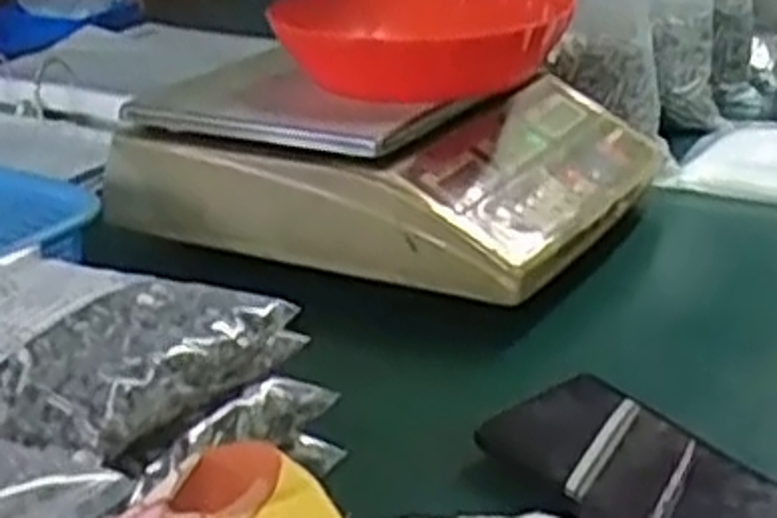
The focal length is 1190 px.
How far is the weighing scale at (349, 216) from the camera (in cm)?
87.0
